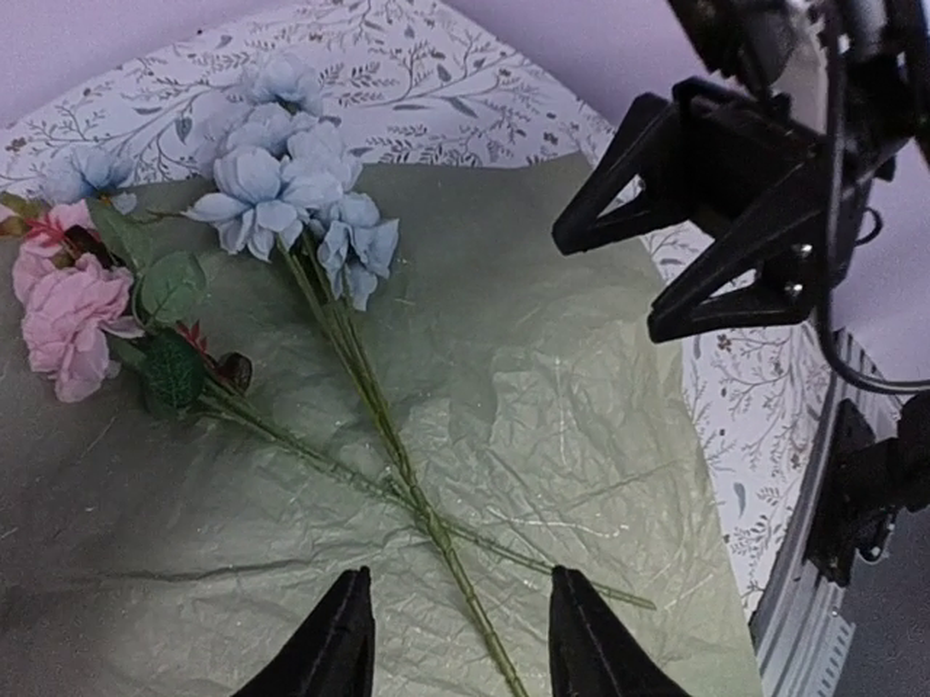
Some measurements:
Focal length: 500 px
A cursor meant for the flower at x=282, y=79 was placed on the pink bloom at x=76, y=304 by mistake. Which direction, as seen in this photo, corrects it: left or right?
right
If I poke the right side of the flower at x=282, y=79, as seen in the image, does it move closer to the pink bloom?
yes
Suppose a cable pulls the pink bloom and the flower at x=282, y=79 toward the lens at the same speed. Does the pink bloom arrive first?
yes
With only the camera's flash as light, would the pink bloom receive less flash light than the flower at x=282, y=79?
no
